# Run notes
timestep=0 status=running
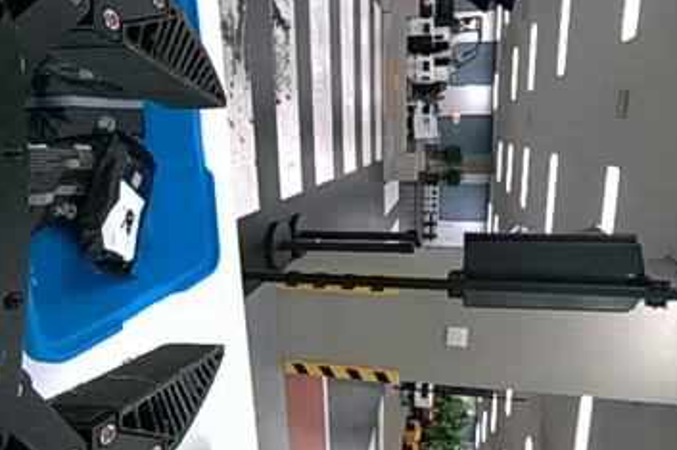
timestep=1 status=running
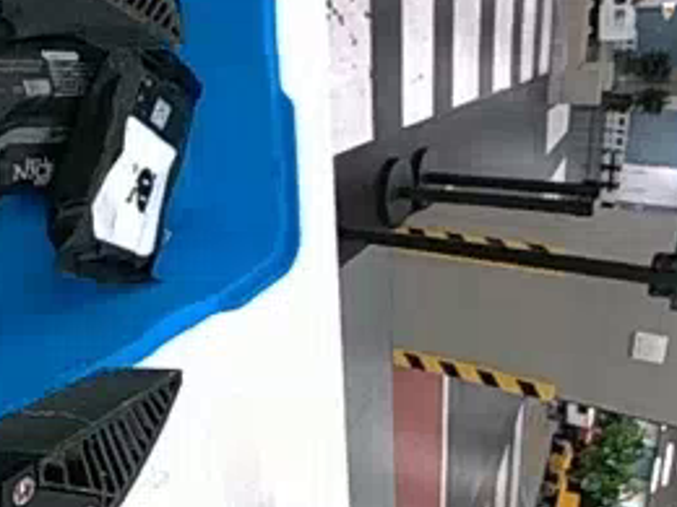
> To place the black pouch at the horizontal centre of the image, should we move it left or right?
Right
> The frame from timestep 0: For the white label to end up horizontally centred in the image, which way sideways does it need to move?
Right
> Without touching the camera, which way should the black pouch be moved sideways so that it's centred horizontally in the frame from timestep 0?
Right
